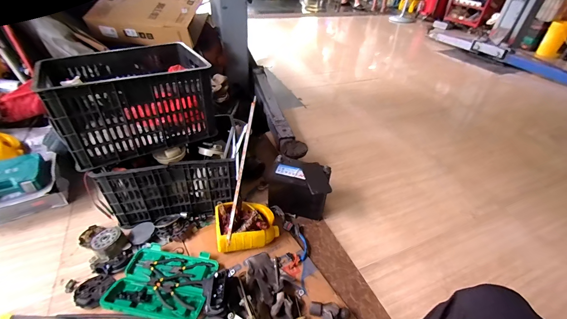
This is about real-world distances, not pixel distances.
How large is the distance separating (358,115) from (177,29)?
134.6 centimetres

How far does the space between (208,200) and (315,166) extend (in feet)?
1.495

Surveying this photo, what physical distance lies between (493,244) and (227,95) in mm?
1456

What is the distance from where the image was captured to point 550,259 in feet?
3.297

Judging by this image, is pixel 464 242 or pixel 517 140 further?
pixel 517 140

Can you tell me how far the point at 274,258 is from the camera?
0.947 m

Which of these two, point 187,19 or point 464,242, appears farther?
point 187,19

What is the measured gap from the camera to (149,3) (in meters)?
1.672

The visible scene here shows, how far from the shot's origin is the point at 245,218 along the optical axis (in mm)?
977

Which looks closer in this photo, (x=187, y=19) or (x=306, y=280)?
(x=306, y=280)

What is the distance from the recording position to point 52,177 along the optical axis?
116.7 centimetres

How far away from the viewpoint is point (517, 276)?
0.971 m

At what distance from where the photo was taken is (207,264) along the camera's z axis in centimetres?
90.1

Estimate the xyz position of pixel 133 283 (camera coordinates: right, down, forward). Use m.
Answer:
(-0.485, 0.401, 0.860)

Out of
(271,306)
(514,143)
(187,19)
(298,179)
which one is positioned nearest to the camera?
(271,306)

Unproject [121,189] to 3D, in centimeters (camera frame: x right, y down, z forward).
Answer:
(-59.3, 11.0, 97.2)

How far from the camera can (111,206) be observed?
3.337ft

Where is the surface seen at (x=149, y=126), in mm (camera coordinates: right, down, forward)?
(-482, -119, 959)

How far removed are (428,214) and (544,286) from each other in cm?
42.5

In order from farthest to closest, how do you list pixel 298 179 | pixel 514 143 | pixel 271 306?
pixel 514 143 > pixel 298 179 > pixel 271 306

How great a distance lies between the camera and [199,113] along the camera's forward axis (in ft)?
3.354

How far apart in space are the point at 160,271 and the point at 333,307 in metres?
0.571

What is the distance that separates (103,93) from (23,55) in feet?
3.383
